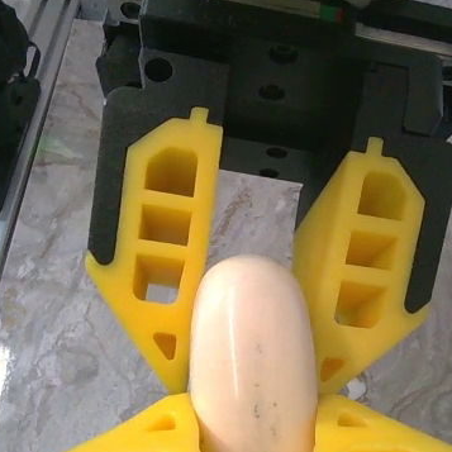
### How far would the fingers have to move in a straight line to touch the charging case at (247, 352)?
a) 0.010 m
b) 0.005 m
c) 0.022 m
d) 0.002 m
c

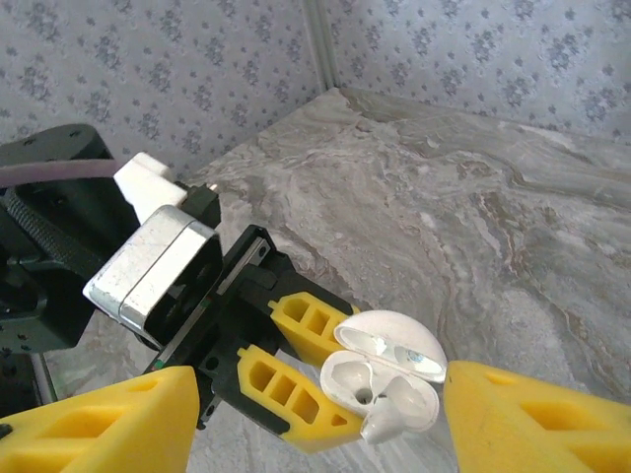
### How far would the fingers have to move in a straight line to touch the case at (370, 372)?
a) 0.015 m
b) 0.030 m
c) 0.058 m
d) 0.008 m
c

